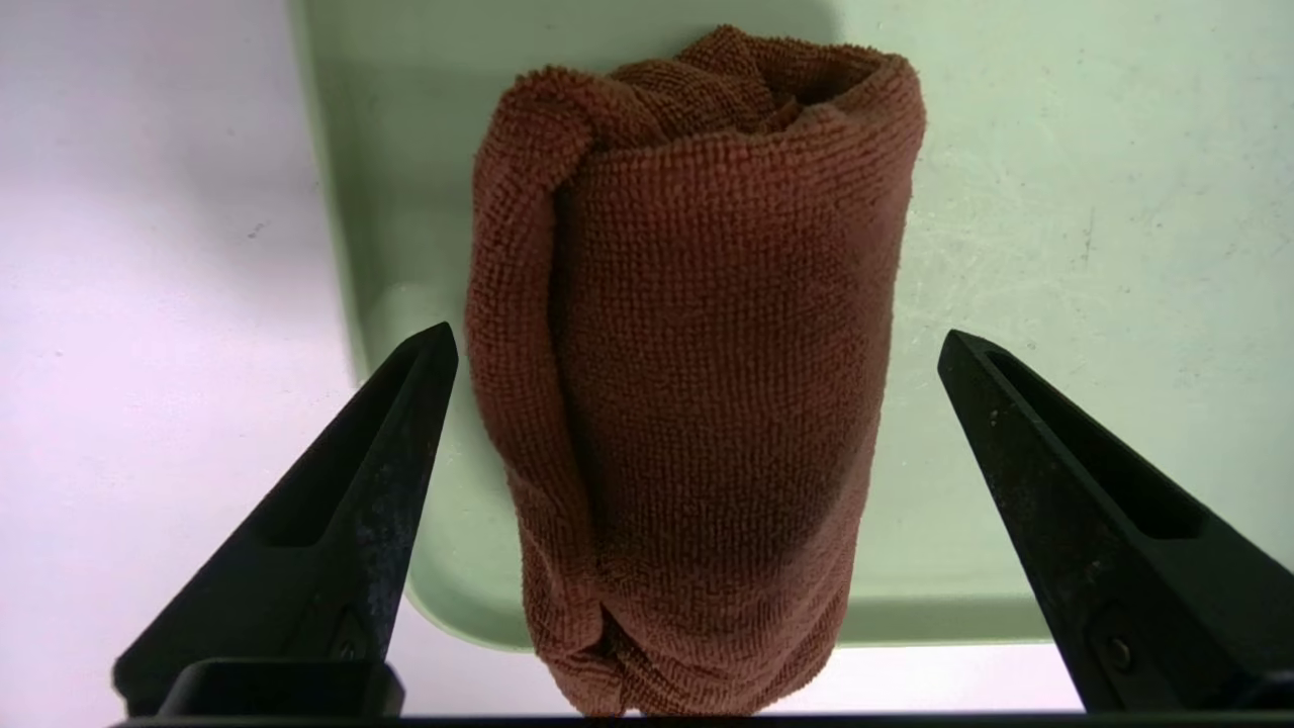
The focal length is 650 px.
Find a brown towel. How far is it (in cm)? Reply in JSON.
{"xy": [694, 180], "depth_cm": 7.7}
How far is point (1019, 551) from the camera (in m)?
0.10
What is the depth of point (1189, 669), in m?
0.07
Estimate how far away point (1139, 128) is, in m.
0.13
